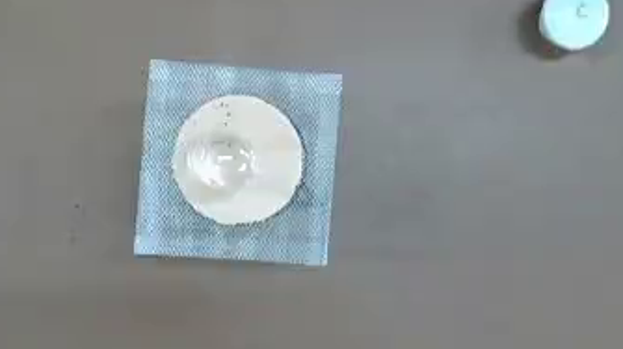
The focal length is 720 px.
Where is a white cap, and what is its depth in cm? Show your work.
Location: (575, 13)
Edge pixels: (540, 15), (609, 15)
Size in the image = 609 - 540 = 69 px
Real size ≈ 5.2 cm
Depth = focal length · real size / size in the image = 720 · 5.2 / 69 = 54.3 cm
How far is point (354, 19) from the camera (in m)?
0.583
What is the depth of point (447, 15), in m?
0.582
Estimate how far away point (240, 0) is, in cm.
58.2
